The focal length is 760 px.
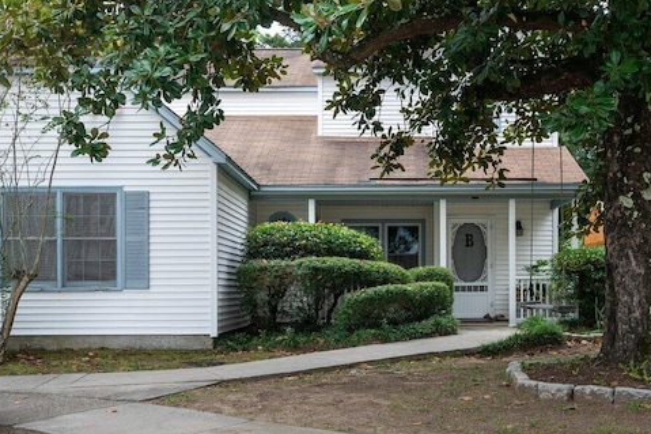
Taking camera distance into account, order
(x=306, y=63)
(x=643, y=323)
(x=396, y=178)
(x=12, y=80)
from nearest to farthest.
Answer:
1. (x=643, y=323)
2. (x=12, y=80)
3. (x=396, y=178)
4. (x=306, y=63)

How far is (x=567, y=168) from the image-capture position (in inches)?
659

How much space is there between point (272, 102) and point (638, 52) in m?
15.3

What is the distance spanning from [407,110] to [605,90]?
201 inches

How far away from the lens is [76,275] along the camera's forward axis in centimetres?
1214

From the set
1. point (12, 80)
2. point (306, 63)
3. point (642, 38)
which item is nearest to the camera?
point (642, 38)

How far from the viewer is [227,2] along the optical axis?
6892 mm

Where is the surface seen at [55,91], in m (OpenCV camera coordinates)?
(-3.34, -1.55, 9.33)

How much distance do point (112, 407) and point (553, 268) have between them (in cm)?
972

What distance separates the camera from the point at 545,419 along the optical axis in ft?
22.0

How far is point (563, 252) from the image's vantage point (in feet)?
47.9

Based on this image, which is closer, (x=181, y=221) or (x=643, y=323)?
(x=643, y=323)

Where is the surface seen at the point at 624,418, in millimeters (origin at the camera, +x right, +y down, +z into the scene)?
(2578, 1738, 6660)

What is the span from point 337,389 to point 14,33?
565 cm

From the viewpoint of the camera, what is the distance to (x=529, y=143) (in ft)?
59.9

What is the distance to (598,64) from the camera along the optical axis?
8220mm

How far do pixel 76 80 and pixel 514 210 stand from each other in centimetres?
1032

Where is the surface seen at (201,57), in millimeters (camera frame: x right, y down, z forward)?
(-1136, -1458, 6996)

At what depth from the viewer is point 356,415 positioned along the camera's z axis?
7.18 m

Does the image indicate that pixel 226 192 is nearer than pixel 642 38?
No

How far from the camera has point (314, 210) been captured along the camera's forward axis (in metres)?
15.9

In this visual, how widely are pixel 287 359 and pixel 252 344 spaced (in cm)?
174
